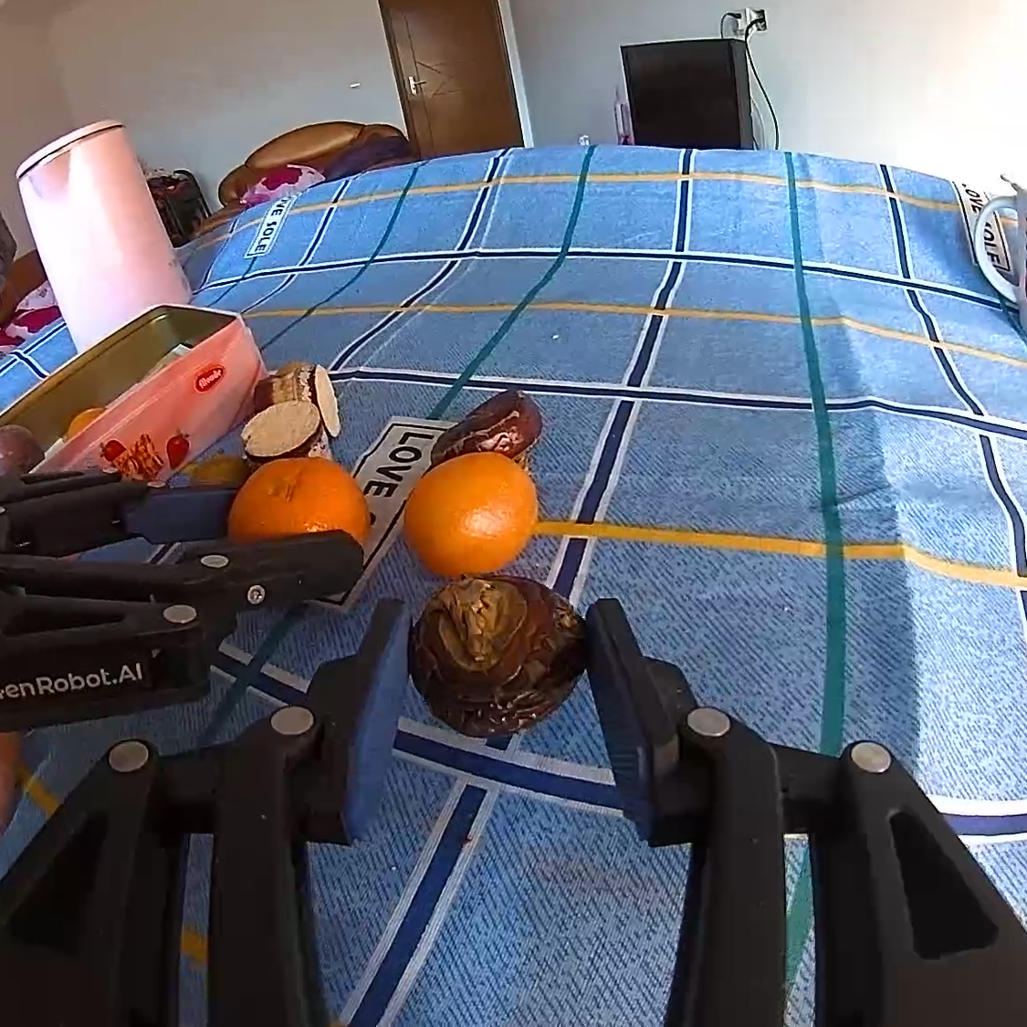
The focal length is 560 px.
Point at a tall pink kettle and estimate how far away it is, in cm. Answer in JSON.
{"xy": [99, 234], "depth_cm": 37.8}
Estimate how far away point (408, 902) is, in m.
0.095
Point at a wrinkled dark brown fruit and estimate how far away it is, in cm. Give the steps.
Pixel: (499, 649)
Endpoints: (426, 606), (561, 700)
Apparent size = sqrt((561 - 426)^2 + (700 - 606)^2) = 165 px
Actual size: about 3.4 cm
Depth = focal length * actual size / apparent size = 560 * 3.4 / 165 = 11.5 cm
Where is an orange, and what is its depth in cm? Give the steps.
Pixel: (475, 509)
Endpoints: (403, 519), (537, 507)
Apparent size = sqrt((537 - 403)^2 + (519 - 507)^2) = 135 px
Actual size: about 3.8 cm
Depth = focal length * actual size / apparent size = 560 * 3.8 / 135 = 15.8 cm
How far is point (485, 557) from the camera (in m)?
0.153
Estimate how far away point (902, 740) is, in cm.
9.4
